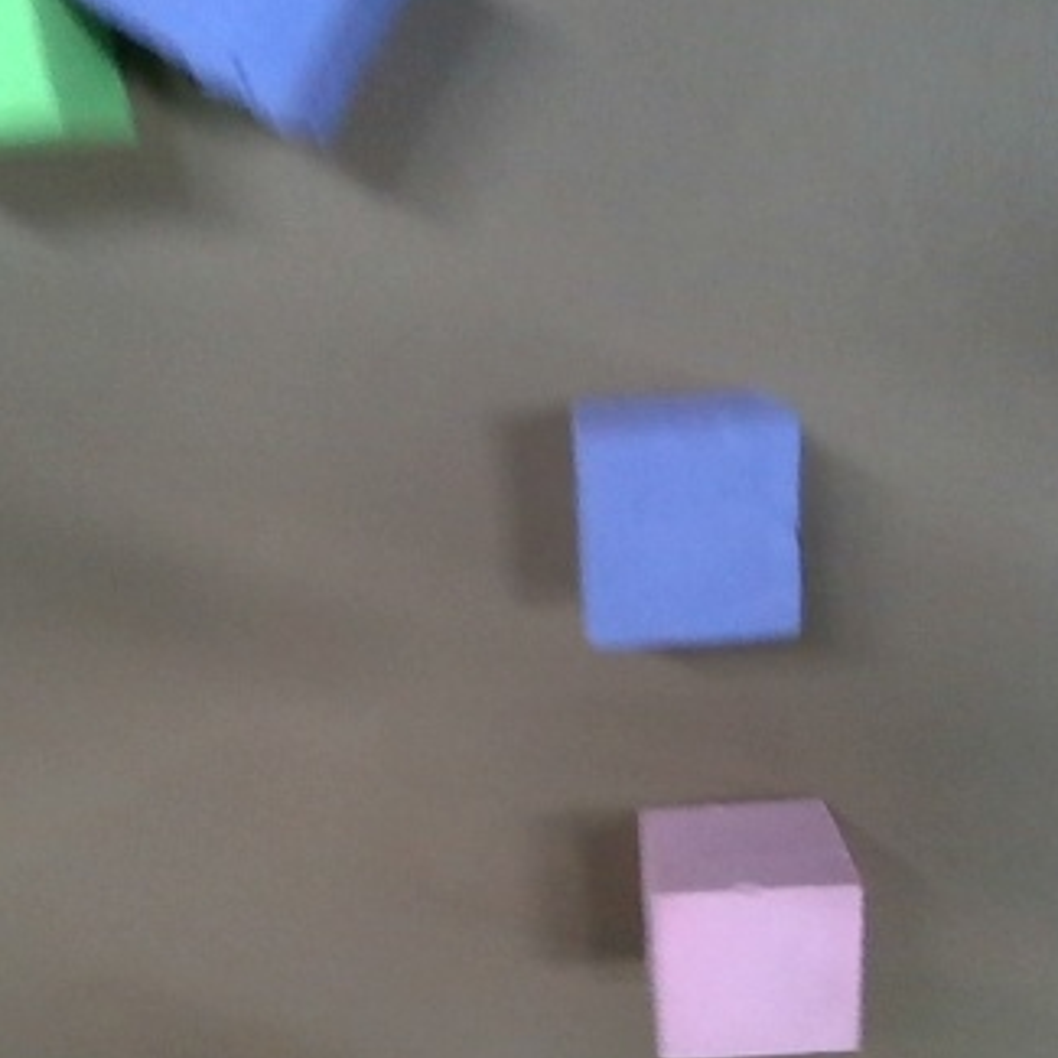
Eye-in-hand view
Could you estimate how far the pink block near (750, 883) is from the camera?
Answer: It's roughly 37.1 cm from the lens.
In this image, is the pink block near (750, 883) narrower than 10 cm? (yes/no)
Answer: Yes.
